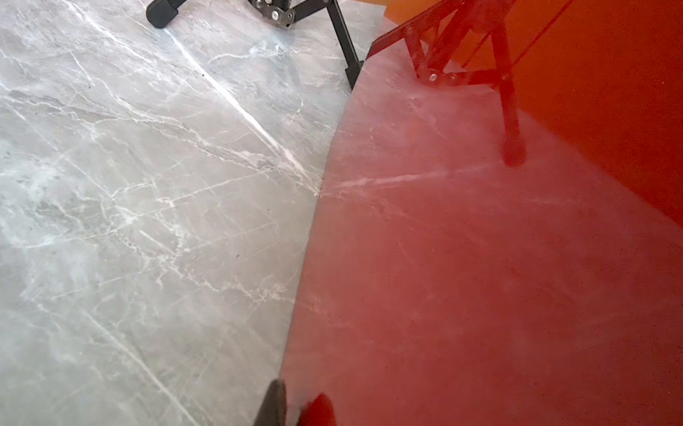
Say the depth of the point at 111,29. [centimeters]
23.5 centimeters
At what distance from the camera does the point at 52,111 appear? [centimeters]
18.9 centimeters
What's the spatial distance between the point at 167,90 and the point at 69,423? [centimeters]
17.9 centimeters
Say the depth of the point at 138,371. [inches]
5.4 inches
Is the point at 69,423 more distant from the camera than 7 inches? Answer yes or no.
no
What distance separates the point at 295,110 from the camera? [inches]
9.4 inches
